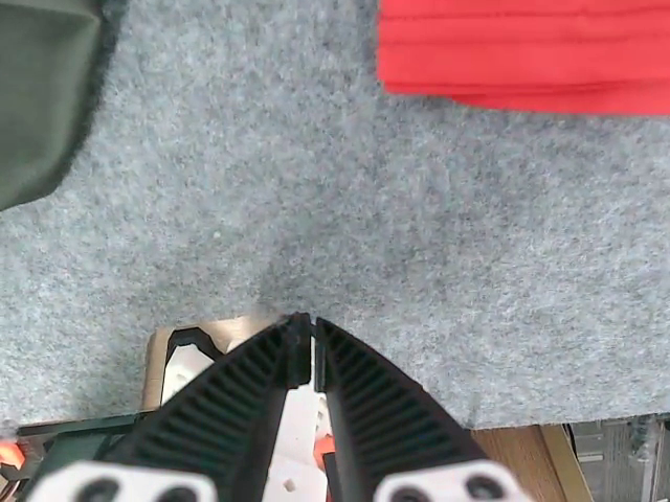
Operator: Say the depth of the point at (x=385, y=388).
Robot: Approximately 10.3 cm
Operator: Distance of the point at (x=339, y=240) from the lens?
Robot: Approximately 19.5 cm
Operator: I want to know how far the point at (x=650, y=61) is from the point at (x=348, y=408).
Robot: Approximately 12.0 cm
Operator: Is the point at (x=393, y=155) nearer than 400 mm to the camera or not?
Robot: Yep
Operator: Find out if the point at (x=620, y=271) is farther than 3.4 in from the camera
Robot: Yep
